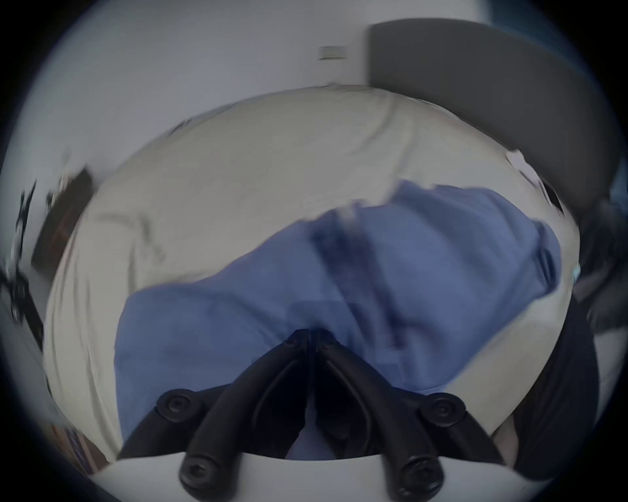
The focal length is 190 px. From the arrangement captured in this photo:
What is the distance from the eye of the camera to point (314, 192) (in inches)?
8.49

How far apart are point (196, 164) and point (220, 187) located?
0.558 ft

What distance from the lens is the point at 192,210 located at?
0.229 m

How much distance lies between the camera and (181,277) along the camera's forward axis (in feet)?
0.538

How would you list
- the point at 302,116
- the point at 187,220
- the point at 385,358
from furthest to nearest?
the point at 302,116 → the point at 187,220 → the point at 385,358

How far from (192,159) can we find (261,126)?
197mm

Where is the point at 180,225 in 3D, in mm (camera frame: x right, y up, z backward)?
(-185, 36, -213)

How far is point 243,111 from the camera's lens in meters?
0.613

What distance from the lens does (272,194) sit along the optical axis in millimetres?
221

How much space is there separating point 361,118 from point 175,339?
54.6cm

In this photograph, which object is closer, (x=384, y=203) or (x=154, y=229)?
(x=384, y=203)

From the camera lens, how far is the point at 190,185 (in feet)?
0.902

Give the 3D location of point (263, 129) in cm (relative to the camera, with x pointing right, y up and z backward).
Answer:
(-12.6, 30.3, -38.8)

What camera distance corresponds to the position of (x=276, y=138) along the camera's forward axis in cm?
33.6

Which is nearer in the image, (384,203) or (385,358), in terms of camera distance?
(385,358)

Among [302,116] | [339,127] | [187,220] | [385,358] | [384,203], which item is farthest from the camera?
[302,116]

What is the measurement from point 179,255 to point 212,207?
0.079 meters

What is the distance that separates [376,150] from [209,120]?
0.869m

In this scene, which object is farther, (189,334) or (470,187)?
(470,187)

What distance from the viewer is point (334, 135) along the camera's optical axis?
31.7 centimetres

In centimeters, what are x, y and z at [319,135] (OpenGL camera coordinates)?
(1.0, 22.8, -32.1)

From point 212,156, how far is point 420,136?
458 mm

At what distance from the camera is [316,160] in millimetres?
260
